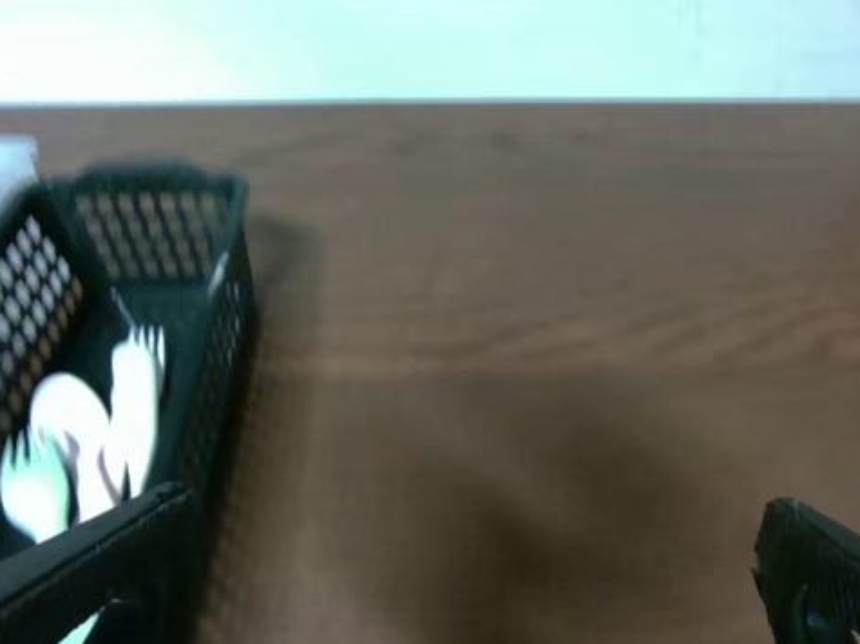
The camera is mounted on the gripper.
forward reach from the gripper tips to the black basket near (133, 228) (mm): 274
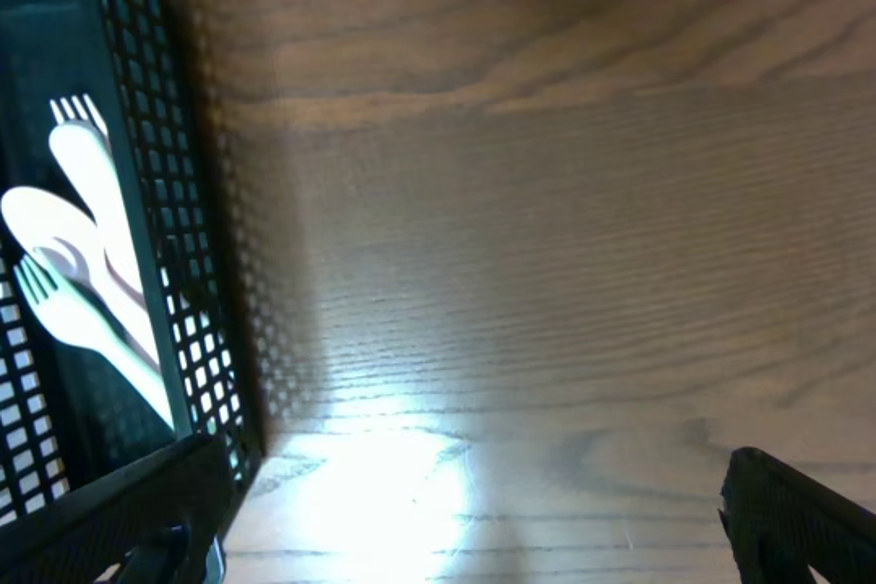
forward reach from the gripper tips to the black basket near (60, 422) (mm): 156
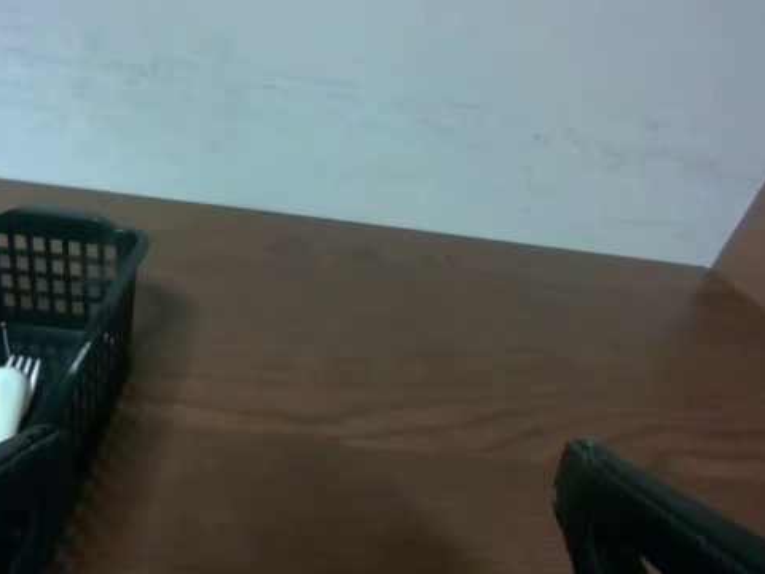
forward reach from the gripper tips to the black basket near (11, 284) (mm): 251
